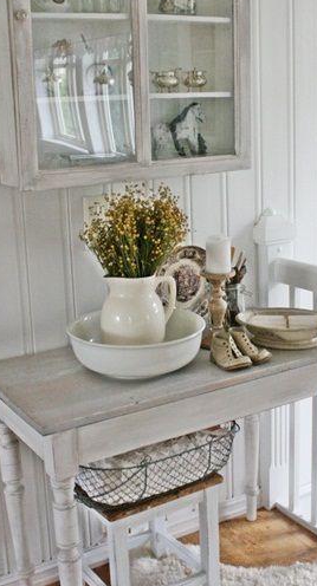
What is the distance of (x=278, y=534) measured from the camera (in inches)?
105

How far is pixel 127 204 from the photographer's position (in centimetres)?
203

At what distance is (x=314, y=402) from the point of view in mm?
2567

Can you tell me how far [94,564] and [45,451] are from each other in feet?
2.73

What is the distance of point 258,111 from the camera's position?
2.56m

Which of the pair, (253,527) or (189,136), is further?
(253,527)

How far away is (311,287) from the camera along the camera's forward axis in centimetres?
256

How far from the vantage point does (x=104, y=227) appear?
2057 millimetres

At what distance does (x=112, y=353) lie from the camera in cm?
196

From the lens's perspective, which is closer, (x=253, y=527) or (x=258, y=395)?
(x=258, y=395)

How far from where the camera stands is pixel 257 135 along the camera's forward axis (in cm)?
257

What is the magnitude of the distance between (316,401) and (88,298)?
2.57 feet

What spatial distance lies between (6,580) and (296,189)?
1486 millimetres

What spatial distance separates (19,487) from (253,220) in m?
1.08

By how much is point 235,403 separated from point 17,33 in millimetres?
1026

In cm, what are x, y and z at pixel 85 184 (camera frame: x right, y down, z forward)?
(-18, -27, 205)

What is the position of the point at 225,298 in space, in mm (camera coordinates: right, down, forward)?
(191, 15, 2374)

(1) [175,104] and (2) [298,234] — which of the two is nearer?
(1) [175,104]

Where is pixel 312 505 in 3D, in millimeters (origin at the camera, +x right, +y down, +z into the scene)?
(489, 672, 2651)

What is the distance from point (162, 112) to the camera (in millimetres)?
2188

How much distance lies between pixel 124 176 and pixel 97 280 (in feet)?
1.23
